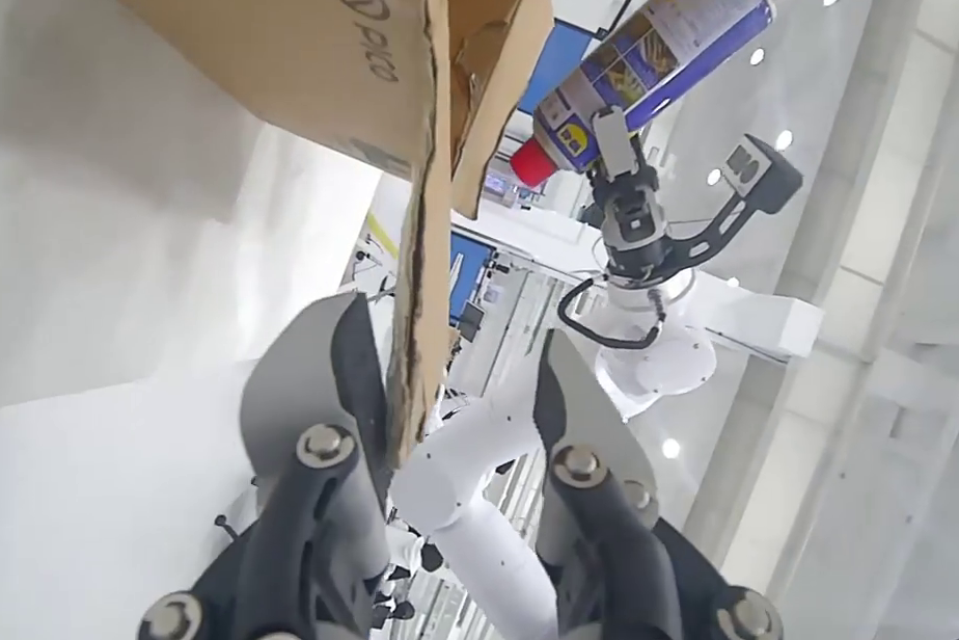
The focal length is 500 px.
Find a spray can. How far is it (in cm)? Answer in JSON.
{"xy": [715, 5], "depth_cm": 29.4}
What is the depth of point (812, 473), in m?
5.162
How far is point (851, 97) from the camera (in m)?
4.966
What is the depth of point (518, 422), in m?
0.542
